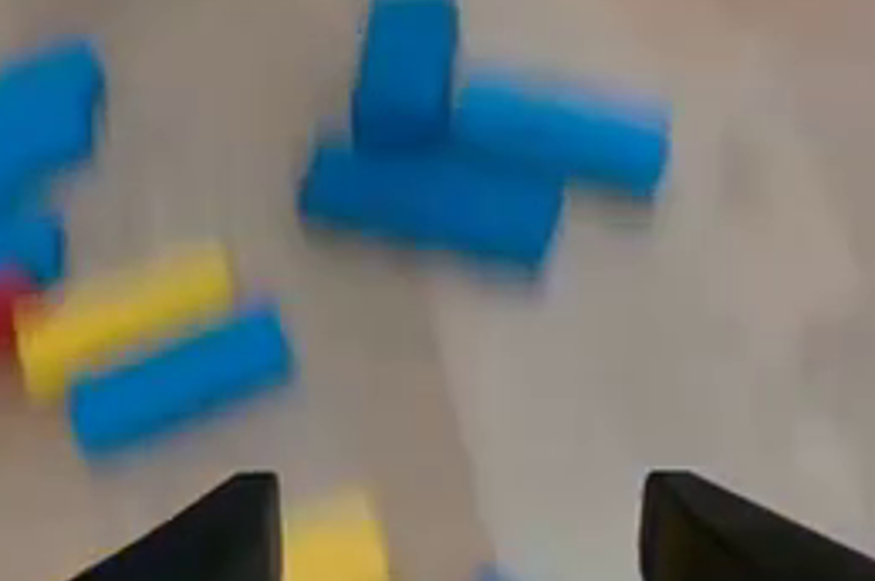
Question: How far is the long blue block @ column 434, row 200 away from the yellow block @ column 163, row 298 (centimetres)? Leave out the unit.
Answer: 9.8

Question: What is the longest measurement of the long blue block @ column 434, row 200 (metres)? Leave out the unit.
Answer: 0.088

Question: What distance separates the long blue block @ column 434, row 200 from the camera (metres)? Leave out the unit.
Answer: 0.375

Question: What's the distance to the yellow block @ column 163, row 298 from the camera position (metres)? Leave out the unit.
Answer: 0.372

